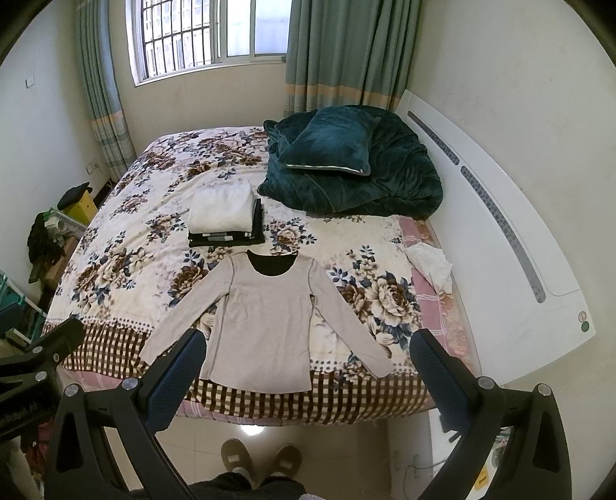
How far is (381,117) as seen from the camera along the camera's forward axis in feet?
4.22

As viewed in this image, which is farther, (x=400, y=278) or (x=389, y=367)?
(x=400, y=278)

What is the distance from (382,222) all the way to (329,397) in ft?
2.53

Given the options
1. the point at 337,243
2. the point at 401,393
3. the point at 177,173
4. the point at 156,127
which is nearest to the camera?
the point at 401,393

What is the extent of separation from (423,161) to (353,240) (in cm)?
53.9

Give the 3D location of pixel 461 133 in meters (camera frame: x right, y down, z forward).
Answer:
(0.750, -0.578, 0.917)

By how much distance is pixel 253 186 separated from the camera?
45.16 inches

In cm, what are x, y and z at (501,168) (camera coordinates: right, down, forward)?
(76.6, -33.1, 69.4)

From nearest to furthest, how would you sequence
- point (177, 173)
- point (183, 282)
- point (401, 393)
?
point (401, 393)
point (183, 282)
point (177, 173)

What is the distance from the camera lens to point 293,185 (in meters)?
1.05

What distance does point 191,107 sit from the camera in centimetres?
161.1

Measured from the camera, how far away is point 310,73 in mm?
1407

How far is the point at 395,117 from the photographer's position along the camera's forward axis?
4.238 feet

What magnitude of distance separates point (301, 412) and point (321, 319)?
0.30 metres

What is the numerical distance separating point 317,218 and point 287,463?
108.1cm

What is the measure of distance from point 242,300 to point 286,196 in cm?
52.3

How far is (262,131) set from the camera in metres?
1.54

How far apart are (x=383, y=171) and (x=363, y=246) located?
1.138 ft

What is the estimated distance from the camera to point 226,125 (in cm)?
178.6

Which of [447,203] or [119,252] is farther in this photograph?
[447,203]

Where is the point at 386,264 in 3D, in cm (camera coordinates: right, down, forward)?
(30.9, 5.5, 91.7)

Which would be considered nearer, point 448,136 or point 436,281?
point 436,281

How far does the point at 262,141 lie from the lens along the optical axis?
144.0 centimetres
